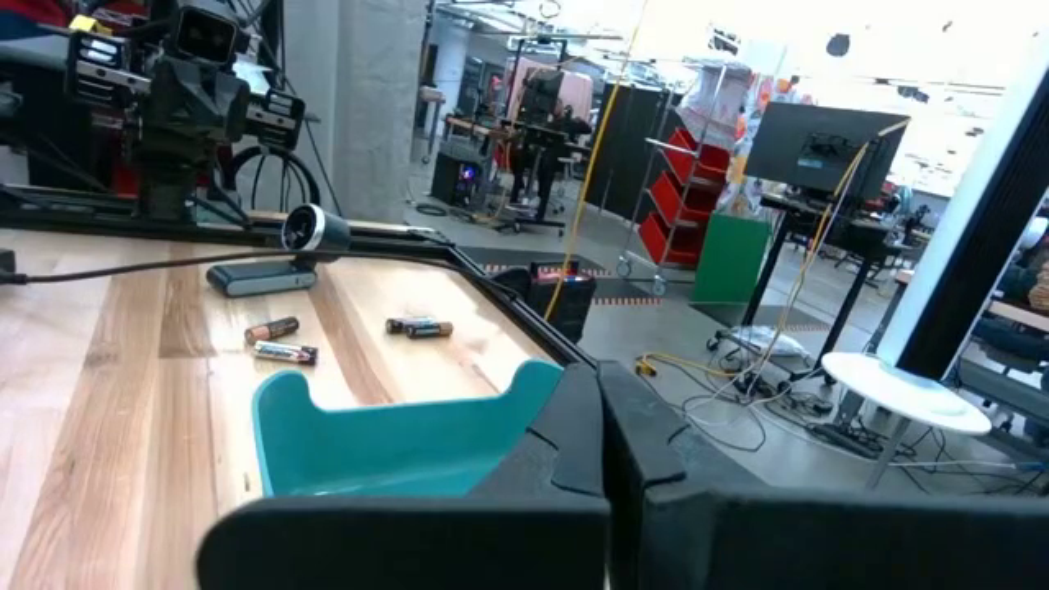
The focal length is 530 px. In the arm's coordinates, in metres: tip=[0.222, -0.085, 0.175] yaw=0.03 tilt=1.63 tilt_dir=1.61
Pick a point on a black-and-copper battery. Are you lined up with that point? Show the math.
Black-and-copper battery: pixel (289, 353)
Going straight down, the gripper lands: below the picture
Gap right in the picture ~ -0.183 m
Gap up in the picture ~ 0.315 m
Picture right, in the arm's axes = (cos(yaw), sin(yaw)) = (cos(0.03), sin(0.03)) = (1.000, 0.030)
Picture up, in the arm's axes = (-sin(yaw), cos(yaw)) = (-0.030, 1.000)
Move = gap right * picture right + gap up * picture up = -0.183 * (1.000, 0.030) + 0.315 * (-0.030, 1.000) = (-0.192, 0.310) m
Target = tip + move = (0.222, -0.085) + (-0.192, 0.310) = (0.030, 0.225) m
Length of the move = sqrt((-0.192)**2 + 0.310**2) = 0.365 m
Lined up (within 0.02 m)? 0.365 >= 0.02, so no
